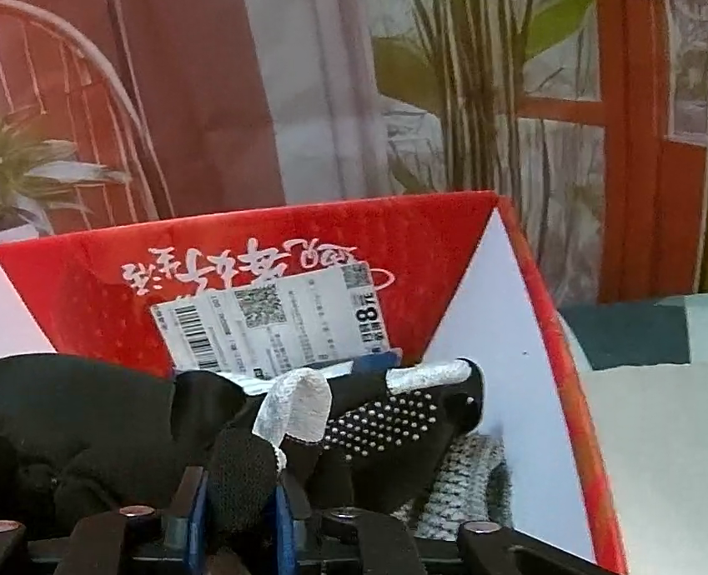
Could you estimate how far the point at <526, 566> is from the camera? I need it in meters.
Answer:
That's 0.080 m.
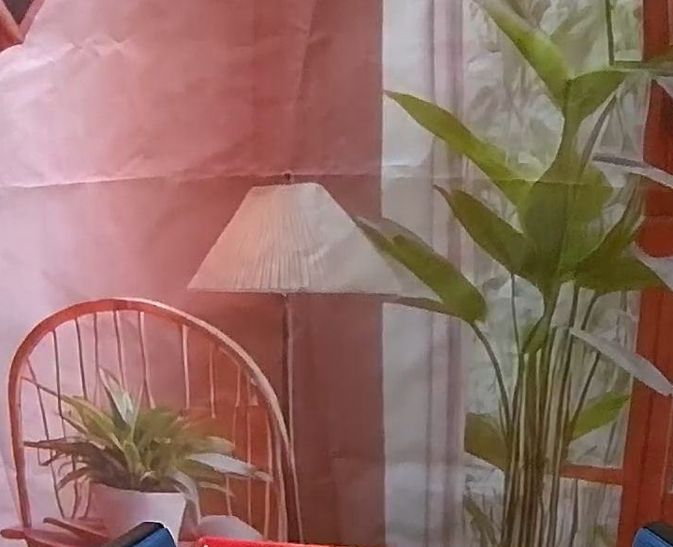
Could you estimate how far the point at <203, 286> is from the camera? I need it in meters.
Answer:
That's 0.830 m.
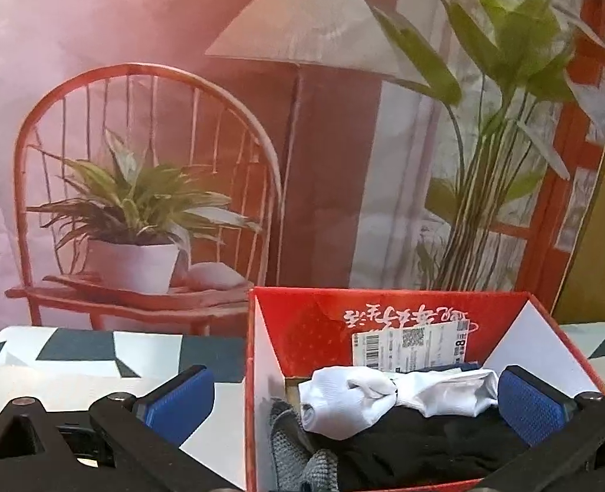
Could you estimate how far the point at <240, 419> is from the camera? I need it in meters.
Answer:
That's 0.412 m.
